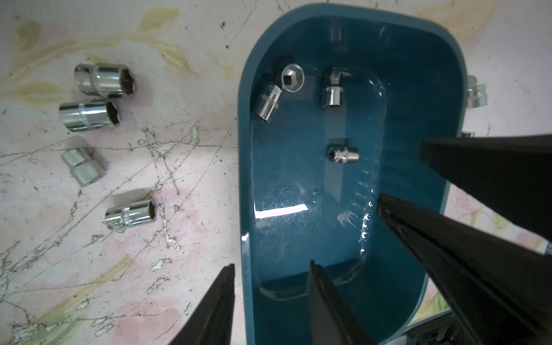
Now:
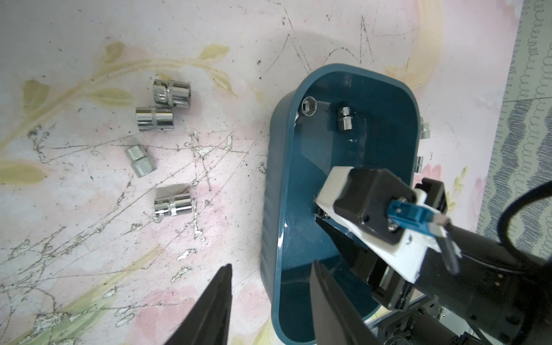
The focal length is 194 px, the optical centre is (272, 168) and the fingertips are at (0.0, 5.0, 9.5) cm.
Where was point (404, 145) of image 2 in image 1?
[442, 118]
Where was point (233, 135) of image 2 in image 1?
[198, 125]
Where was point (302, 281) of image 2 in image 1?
[300, 290]
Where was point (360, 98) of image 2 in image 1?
[372, 56]
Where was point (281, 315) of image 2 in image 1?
[260, 333]
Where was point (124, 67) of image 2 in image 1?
[45, 53]
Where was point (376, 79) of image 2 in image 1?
[388, 22]
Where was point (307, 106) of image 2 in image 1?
[294, 78]
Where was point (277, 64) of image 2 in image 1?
[249, 25]
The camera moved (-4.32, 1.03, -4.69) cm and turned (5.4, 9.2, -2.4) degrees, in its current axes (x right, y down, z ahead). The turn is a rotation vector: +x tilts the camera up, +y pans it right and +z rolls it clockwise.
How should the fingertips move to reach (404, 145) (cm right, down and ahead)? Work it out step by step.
Match in image 1: (442, 118)
Lens distortion: small
With the camera's turn undone = (442, 118) rotated by (-5.4, -9.2, 2.4) degrees = (392, 147)
Shift in x = 392 - 404 = -12 px
Pixels from centre = 392 - 272 = 120 px
Depth = (focal length * move right - pixels from centre * move ahead) / shift = (194 * (-4.32) - 120 * (-4.69)) / (-12) = (-838.08 - (-562.8)) / (-12) = -275.28 / (-12) = 22.9 cm
Right of the camera ≈ 15.6 cm
Down from the camera ≈ -2.5 cm
Offset = (right, down, depth) - fingertips = (15.6, -2.5, 22.9) - (0.0, 5.0, 9.5) = (15.6, -7.5, 13.4) cm
Between the fingers? no
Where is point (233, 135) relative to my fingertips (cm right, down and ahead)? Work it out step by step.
Match in image 1: (198, 125)
Lens distortion: small
With the camera's turn undone = (198, 125) rotated by (-5.4, -9.2, 2.4) degrees = (163, 137)
Shift in x = 163 - 233 = -70 px
Pixels from centre = 163 - 272 = -109 px
Depth = (focal length * move right - pixels from centre * move ahead) / shift = (194 * (-4.32) - (-109) * (-4.69)) / (-70) = (-838.08 - 511.21) / (-70) = -1349.29 / (-70) = 19.3 cm
Right of the camera ≈ -3.9 cm
Down from the camera ≈ -3.1 cm
Offset = (right, down, depth) - fingertips = (-3.9, -3.1, 19.3) - (0.0, 5.0, 9.5) = (-3.9, -8.1, 9.8) cm
Between the fingers? no
